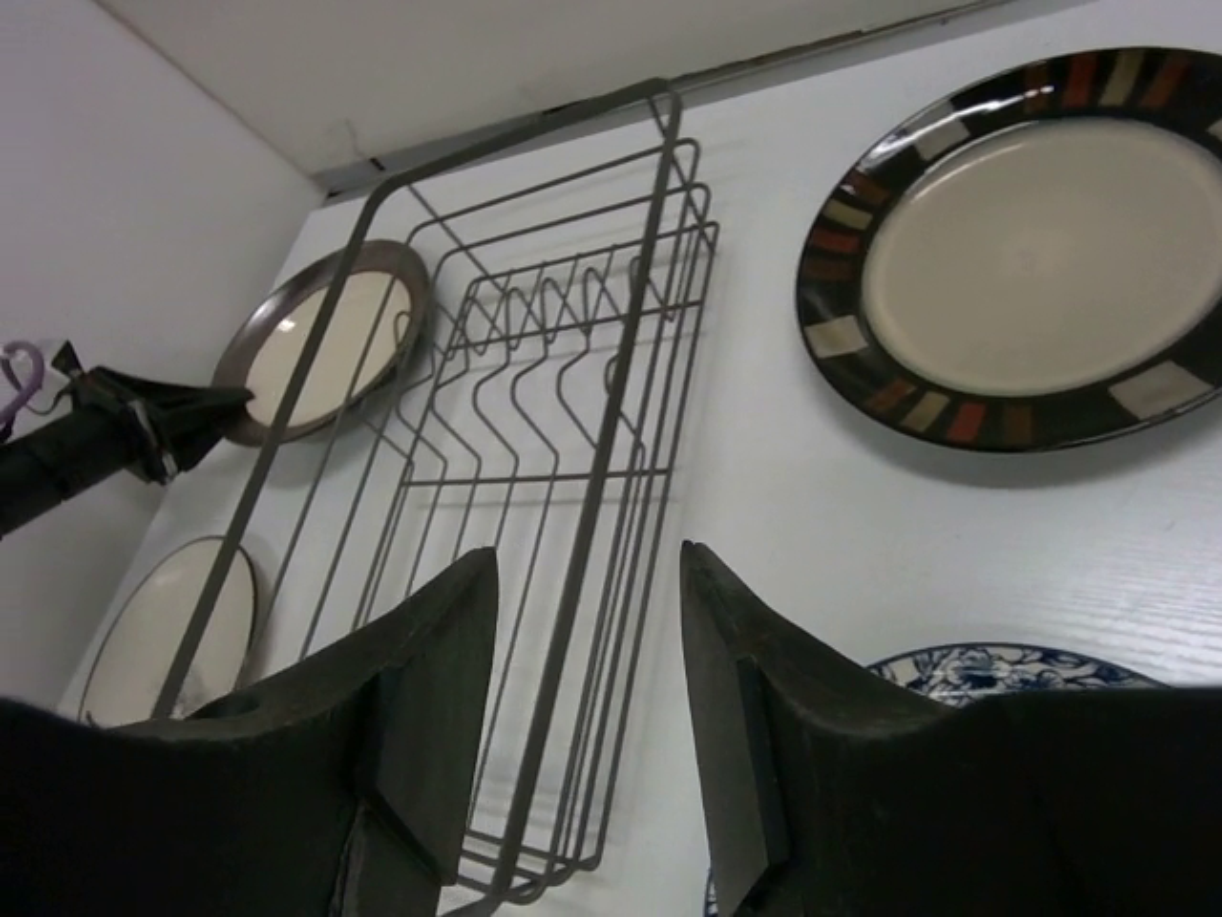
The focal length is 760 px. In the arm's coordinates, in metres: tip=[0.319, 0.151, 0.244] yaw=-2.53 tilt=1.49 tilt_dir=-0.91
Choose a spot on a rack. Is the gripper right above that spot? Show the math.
Rack: pixel (524, 434)
Going straight down, the gripper lands at: (883, 772)
Offset right in the picture ≈ -0.184 m
Offset up in the picture ≈ 0.230 m
Picture right, in the arm's axes = (cos(yaw), sin(yaw)) = (cos(-2.53), sin(-2.53)) = (-0.819, -0.574)
Picture up, in the arm's axes = (-sin(yaw), cos(yaw)) = (0.574, -0.819)
Move = offset right × picture right + offset up × picture up = -0.184 × (-0.819, -0.574) + 0.230 × (0.574, -0.819) = (0.283, -0.083) m
Target = tip + move = (0.319, 0.151) + (0.283, -0.083) = (0.602, 0.068) m
Distance to move = √(0.283² + (-0.083)²) = 0.295 m
Lined up (within 0.02 m)? 0.295 ≥ 0.02, so no
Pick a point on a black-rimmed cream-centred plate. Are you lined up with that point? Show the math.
Black-rimmed cream-centred plate: pixel (1012, 268)
Going straight down, the gripper lands at: (883, 772)
Offset right in the picture ≈ 0.111 m
Offset up in the picture ≈ 0.213 m
Picture right, in the arm's axes = (cos(yaw), sin(yaw)) = (cos(-2.53), sin(-2.53)) = (-0.819, -0.574)
Picture up, in the arm's axes = (-sin(yaw), cos(yaw)) = (0.574, -0.819)
Move = offset right × picture right + offset up × picture up = 0.111 × (-0.819, -0.574) + 0.213 × (0.574, -0.819) = (0.031, -0.238) m
Target = tip + move = (0.319, 0.151) + (0.031, -0.238) = (0.350, -0.087) m
Distance to move = √(0.031² + (-0.238)²) = 0.240 m
Lined up (within 0.02 m)? 0.240 ≥ 0.02, so no
